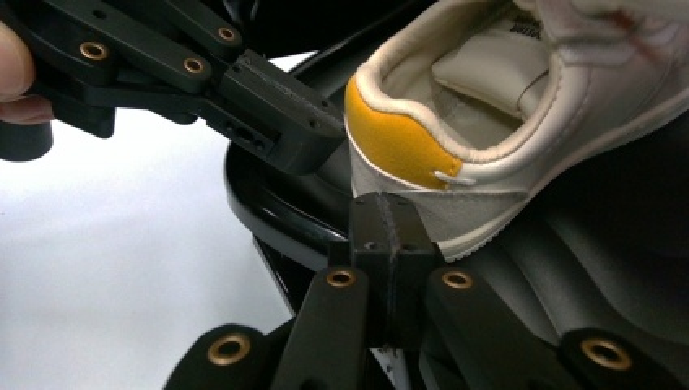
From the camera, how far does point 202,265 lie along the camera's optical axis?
258 mm

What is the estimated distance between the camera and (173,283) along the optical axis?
0.246 meters

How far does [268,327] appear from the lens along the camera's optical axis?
0.229 m

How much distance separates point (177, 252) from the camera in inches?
10.37

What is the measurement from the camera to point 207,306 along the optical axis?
23.7 centimetres

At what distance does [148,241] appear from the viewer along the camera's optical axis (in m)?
0.269

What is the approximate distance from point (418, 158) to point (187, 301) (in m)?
0.209

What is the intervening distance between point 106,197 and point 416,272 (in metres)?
0.308

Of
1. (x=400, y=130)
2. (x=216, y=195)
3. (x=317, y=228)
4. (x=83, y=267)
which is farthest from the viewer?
(x=216, y=195)

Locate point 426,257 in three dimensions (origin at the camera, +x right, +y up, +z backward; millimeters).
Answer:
(18, -14, -76)

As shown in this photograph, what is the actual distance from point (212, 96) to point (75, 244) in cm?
23.7

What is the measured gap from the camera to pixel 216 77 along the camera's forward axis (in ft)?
0.360

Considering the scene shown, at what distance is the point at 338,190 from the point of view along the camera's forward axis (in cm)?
17.3

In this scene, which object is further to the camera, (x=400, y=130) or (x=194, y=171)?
(x=194, y=171)

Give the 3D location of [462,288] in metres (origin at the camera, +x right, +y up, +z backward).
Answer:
(0.022, -0.018, -0.067)

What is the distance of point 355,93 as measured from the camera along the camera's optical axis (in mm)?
100

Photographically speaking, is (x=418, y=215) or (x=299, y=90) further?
(x=299, y=90)

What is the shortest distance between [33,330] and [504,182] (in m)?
0.283

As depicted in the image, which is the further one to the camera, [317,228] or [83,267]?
[83,267]

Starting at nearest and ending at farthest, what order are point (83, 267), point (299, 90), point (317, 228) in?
point (299, 90) → point (317, 228) → point (83, 267)

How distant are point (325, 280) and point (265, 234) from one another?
0.097 m

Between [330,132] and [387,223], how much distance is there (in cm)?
4.3

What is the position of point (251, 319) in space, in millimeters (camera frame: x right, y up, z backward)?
(-61, -82, -232)
